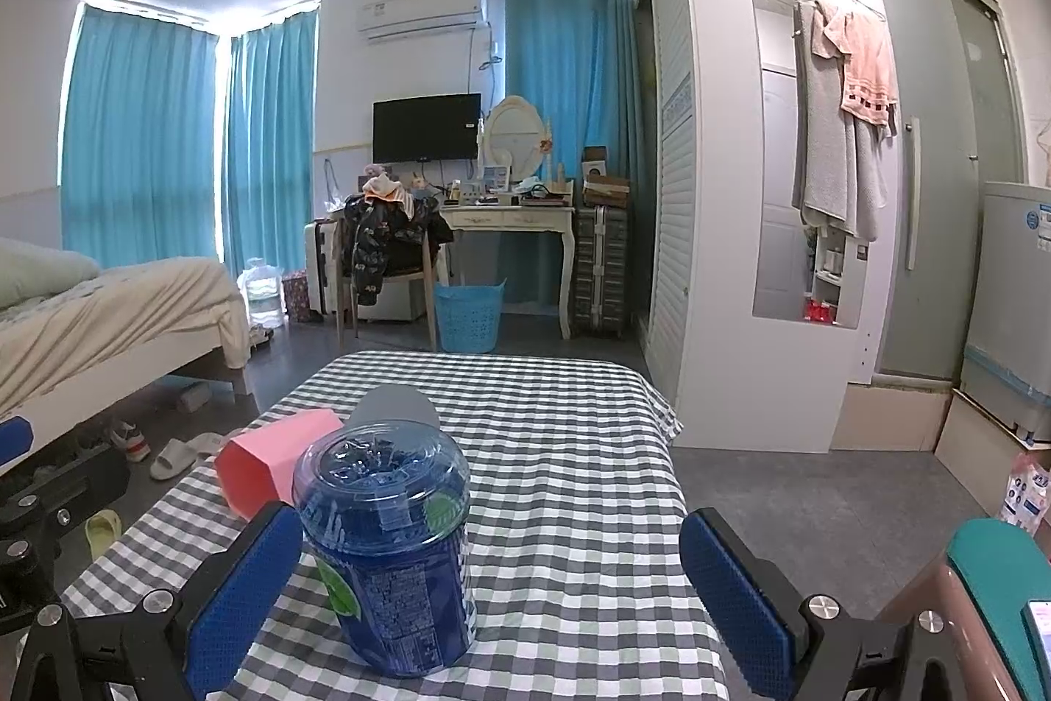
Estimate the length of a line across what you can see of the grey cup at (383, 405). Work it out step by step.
Real size ≈ 5.8 cm
Endpoints: (356, 405), (434, 406)
Apparent size = √((434 − 356)² + (406 − 405)²) = 78 px
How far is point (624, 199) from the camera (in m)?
2.139
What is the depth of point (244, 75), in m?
2.700
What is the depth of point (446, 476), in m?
0.162
